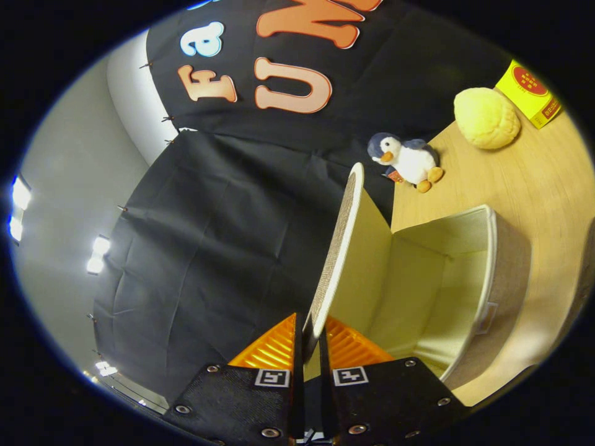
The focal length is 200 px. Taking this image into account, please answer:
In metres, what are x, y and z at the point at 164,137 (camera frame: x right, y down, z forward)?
(-1.327, -0.981, 1.530)

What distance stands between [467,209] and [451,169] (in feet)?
0.50

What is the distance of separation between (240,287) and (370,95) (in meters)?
0.98

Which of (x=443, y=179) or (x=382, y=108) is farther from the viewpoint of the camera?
(x=382, y=108)

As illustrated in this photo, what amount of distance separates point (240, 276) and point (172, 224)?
0.46 meters

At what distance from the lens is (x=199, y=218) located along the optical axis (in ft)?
2.94

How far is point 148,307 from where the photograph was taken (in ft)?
2.32

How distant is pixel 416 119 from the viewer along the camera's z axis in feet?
1.75

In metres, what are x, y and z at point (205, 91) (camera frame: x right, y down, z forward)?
(-0.438, -0.706, 0.682)

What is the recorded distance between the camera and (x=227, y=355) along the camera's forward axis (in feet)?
2.18

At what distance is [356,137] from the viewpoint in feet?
2.54

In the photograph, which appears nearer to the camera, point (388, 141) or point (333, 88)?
point (388, 141)

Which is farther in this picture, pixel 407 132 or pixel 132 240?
pixel 132 240

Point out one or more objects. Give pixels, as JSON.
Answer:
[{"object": "bench", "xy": [531, 186]}, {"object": "lid", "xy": [339, 248]}, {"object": "box", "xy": [491, 272]}]

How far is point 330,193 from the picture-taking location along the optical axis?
937mm

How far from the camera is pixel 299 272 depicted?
832 millimetres

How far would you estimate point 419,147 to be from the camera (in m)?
0.42

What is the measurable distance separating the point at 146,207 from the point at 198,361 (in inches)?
37.00
